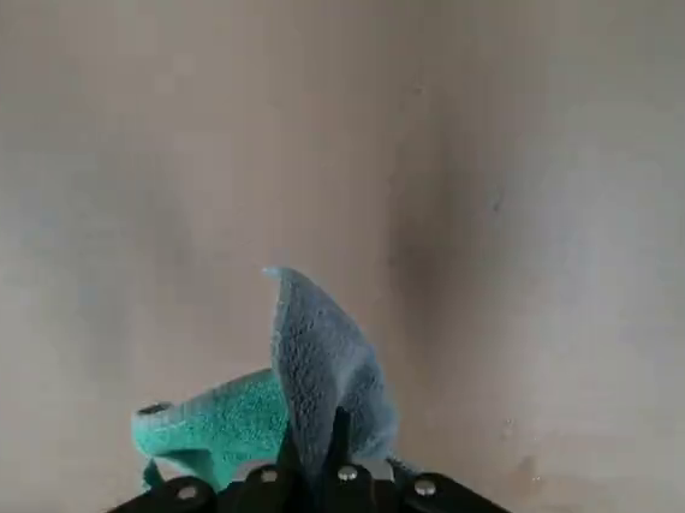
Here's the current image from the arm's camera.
Question: In this image, is the spot at pixel (585, 349) over 17 cm away from the camera? Answer in JSON.
Answer: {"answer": true}

Question: Estimate the true distance between the spot at pixel (650, 53) and the spot at pixel (186, 236). (Unit: centimeters) Answer in JSON.
Answer: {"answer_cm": 34.1}

Question: Find the distance between the spot at pixel (480, 142) and the spot at pixel (78, 143). (Unit: centimeters) Answer in JSON.
Answer: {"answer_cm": 26.7}

Question: What's the spatial distance between the spot at pixel (585, 349) and the spot at pixel (651, 279), in centimeters? Answer in JSON.
Answer: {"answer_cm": 7.2}

